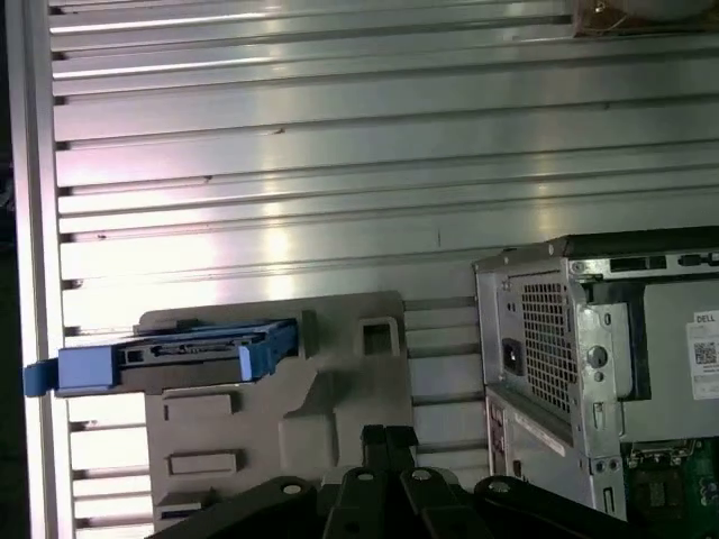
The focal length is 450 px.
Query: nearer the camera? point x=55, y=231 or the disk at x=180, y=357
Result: The disk at x=180, y=357
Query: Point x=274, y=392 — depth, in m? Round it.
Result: 0.36 m
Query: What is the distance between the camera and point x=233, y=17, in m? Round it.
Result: 0.39 m
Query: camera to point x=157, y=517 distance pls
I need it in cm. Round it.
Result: 34 cm
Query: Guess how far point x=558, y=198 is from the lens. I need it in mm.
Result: 380 mm
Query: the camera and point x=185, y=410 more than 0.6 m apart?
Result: No
